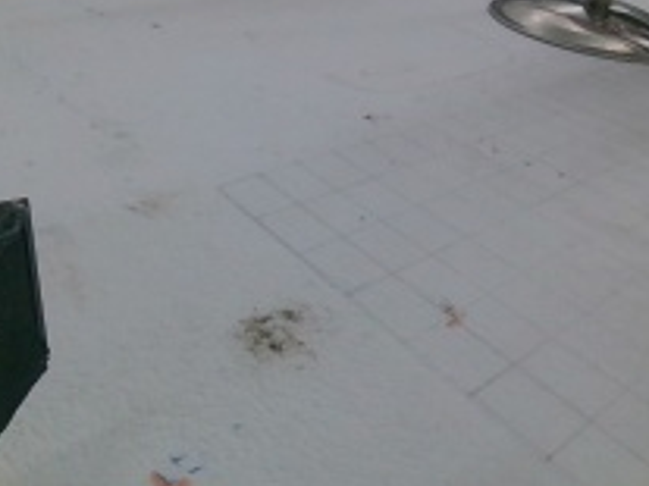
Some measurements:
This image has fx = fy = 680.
Which is closer: pixel (161,155), pixel (493,424)?
Options: pixel (161,155) | pixel (493,424)
-> pixel (493,424)
Which is closer: pixel (506,437), pixel (424,340)?
Options: pixel (424,340) | pixel (506,437)
-> pixel (506,437)
Which is closer: pixel (170,415), pixel (177,305)?
Options: pixel (170,415) | pixel (177,305)
-> pixel (170,415)
Could you estimate how far pixel (280,396) is from the camera?
Options: 17.0 centimetres | 9.4 centimetres
-> 17.0 centimetres
Based on this photo, what's the distance between pixel (506,437) and pixel (280,396)?
Options: 1.5 centimetres | 5.6 centimetres | 0.8 centimetres | 2.9 centimetres
-> 5.6 centimetres
Compute the norm of the vector from pixel (161,155) to pixel (177,305).
Options: 9.4 centimetres | 15.0 centimetres
-> 9.4 centimetres
